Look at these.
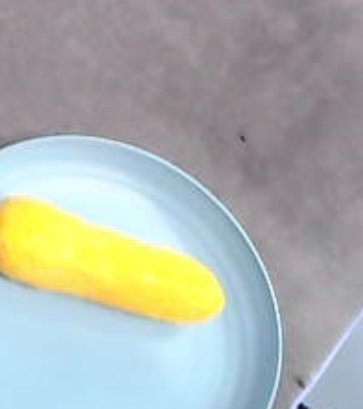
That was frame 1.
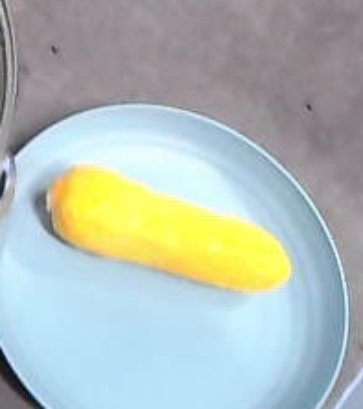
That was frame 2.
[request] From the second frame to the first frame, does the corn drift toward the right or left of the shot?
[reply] left
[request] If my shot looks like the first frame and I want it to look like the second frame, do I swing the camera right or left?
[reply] left
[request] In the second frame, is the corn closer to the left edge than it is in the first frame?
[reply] no
